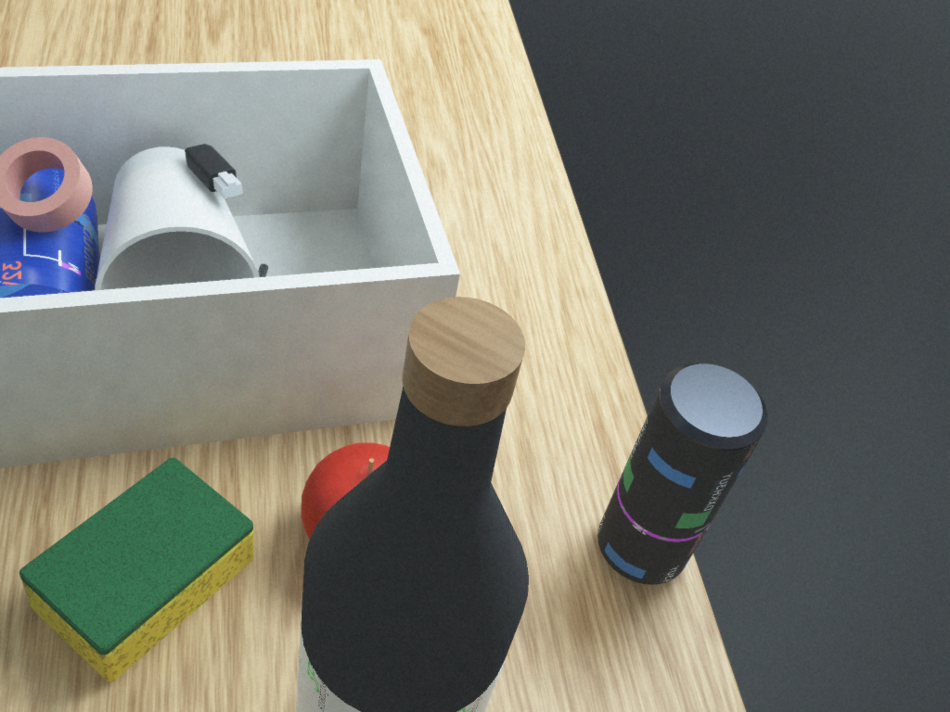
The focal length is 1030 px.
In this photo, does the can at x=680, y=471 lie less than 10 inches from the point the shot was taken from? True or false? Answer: false
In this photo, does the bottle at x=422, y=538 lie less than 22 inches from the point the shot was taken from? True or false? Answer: true
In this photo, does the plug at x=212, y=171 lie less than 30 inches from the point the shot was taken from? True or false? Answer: true
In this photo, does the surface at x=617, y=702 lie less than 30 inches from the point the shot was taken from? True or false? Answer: true
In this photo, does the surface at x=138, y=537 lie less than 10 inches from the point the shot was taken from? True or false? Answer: false
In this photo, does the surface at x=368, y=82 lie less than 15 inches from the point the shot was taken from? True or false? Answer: false
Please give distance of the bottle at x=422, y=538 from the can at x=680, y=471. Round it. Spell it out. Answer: nine inches
